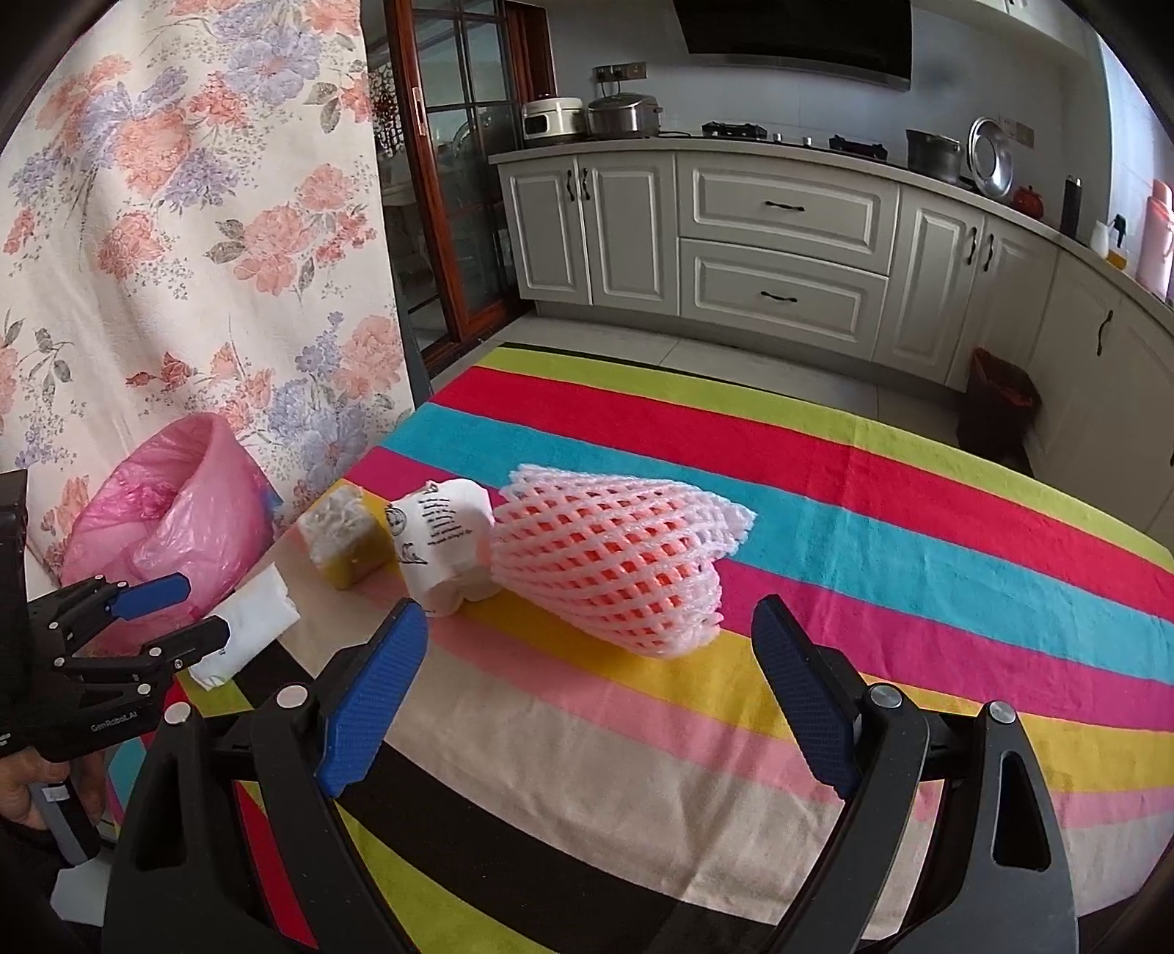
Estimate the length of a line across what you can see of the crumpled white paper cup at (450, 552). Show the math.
Real size ≈ 6.5 cm
Endpoints: (429, 482), (465, 600)
Apparent size = √((465 − 429)² + (600 − 482)²) = 123 px
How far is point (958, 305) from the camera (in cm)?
100.2
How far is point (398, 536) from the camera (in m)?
0.207
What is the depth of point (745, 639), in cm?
20.7
